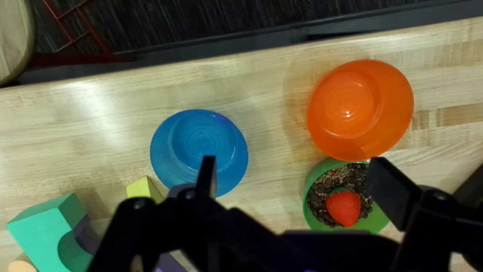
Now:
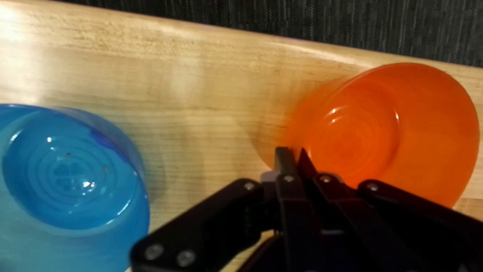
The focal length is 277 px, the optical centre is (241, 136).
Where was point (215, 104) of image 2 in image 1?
[265, 90]
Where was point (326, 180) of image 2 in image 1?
on the gripper
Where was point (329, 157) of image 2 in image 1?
[336, 103]
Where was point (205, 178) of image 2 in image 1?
[269, 130]
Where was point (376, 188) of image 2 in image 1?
on the gripper
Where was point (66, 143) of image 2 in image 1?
[198, 127]
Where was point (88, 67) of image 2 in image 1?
[201, 88]
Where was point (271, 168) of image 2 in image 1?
[304, 117]
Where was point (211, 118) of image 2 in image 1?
[265, 97]
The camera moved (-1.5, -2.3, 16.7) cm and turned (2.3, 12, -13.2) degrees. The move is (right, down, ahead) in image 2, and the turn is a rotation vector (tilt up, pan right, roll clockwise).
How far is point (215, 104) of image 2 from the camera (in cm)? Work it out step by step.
In image 1: (265, 90)
Lens distortion: small
Corrected for the turn = (265, 90) rotated by (-2.3, -12, 13.2) degrees = (216, 101)
Shift in y = 101 - 104 = -3 px, too small to triangulate
Estimated depth: about 18.7 cm
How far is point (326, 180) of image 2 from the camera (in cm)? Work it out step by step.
In image 1: it moves with the camera, so can't triangulate
Estimated depth: about 12.5 cm
